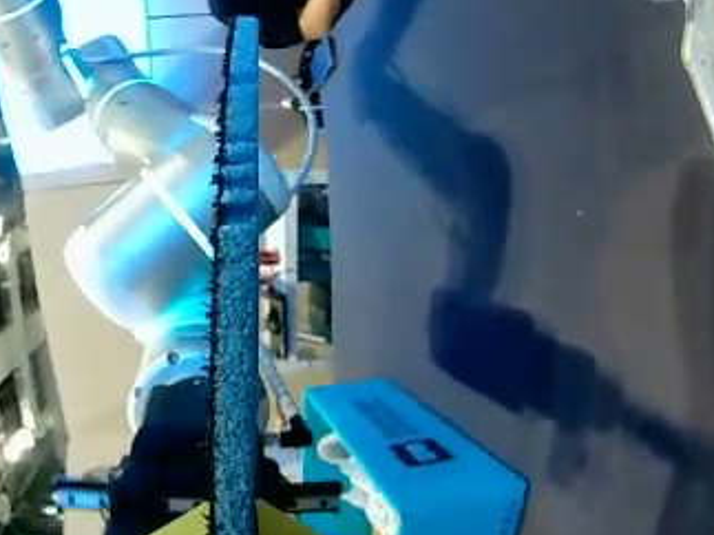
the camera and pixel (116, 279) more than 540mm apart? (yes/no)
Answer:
No
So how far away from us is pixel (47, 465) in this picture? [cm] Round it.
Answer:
Approximately 508cm
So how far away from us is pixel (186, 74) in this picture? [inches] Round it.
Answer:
Approximately 72in
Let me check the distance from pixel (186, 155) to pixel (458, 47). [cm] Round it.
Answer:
Approximately 34cm
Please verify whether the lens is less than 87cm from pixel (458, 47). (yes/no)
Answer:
Yes
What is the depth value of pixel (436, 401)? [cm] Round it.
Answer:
Approximately 59cm
